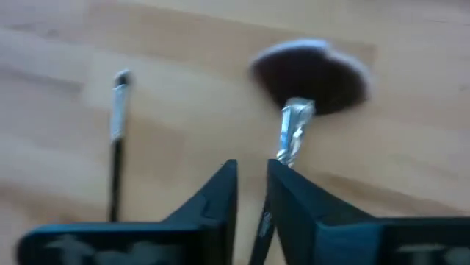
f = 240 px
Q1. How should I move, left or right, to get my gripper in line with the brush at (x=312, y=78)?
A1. Relative to my fingers, the brush at (x=312, y=78) is on my right.

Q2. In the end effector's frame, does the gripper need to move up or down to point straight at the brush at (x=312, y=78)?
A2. For pointing at the brush at (x=312, y=78), the required vertical shift in gripper coordinates is up.

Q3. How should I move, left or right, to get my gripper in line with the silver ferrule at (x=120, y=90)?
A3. Relative to my fingers, the silver ferrule at (x=120, y=90) is on my left.

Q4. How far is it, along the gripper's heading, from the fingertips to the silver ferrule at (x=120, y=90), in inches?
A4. The forward offset of the silver ferrule at (x=120, y=90) from the gripper's fingertips along the gripper's axis is 3.7 in.

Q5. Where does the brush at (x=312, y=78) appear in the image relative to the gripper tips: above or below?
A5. The brush at (x=312, y=78) appears above the gripper tips in the image.

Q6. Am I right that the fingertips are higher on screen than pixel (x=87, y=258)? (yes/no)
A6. Yes.

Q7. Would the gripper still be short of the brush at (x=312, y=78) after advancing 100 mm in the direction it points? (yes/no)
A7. No

